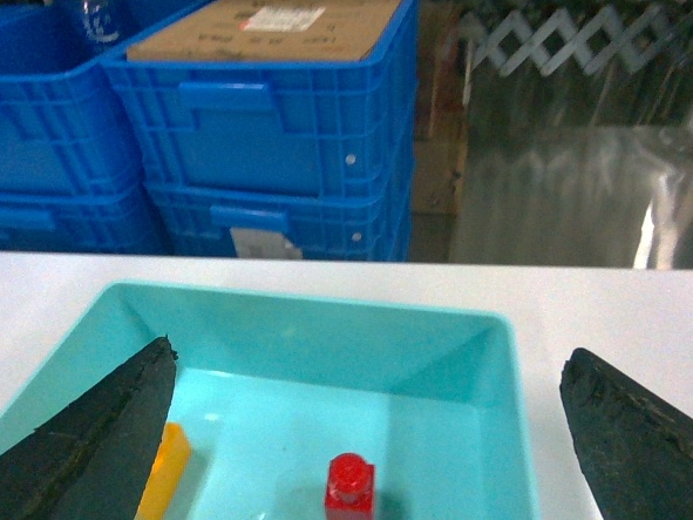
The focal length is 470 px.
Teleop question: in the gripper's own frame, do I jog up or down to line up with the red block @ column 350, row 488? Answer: It's down in the gripper's frame.
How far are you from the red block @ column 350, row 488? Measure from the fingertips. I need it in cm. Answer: It's 21.3 cm.
